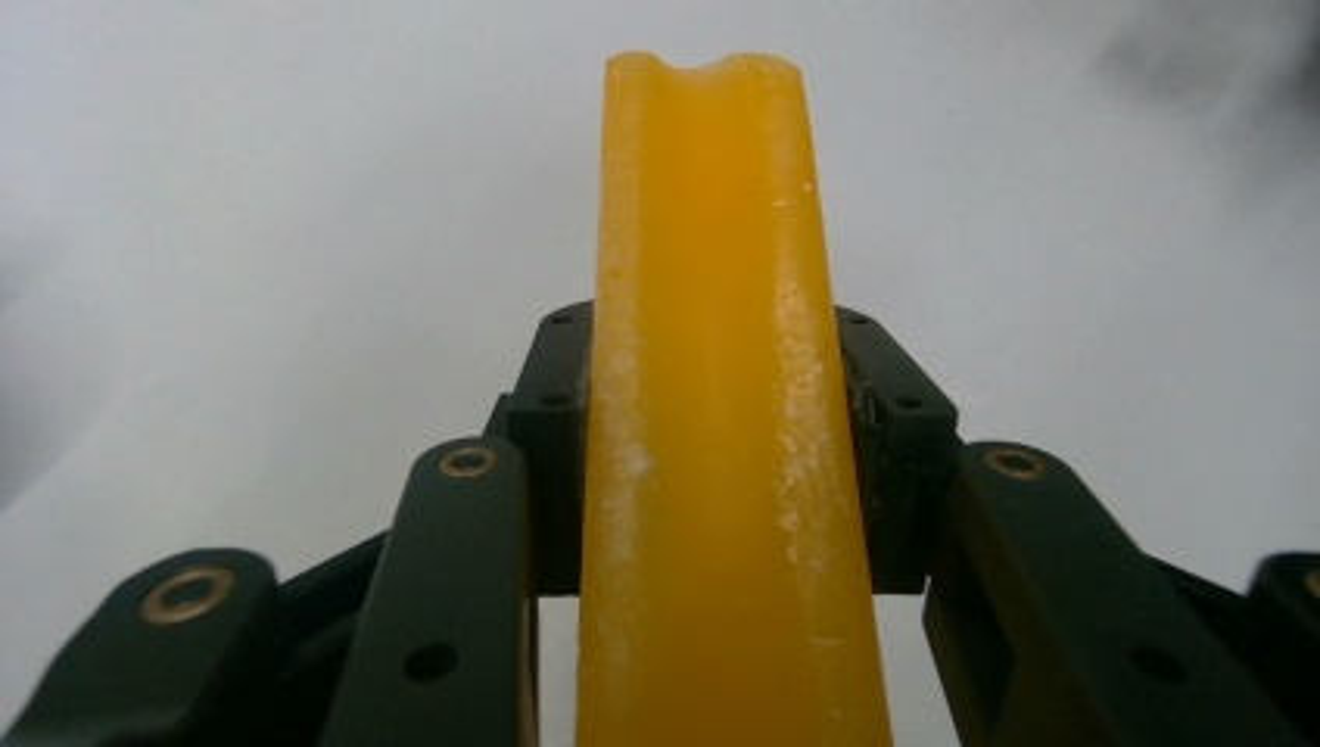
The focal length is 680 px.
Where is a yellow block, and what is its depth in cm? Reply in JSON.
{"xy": [730, 655], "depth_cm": 7.0}
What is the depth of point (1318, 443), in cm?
20.8
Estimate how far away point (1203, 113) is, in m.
0.24
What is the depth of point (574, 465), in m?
0.09
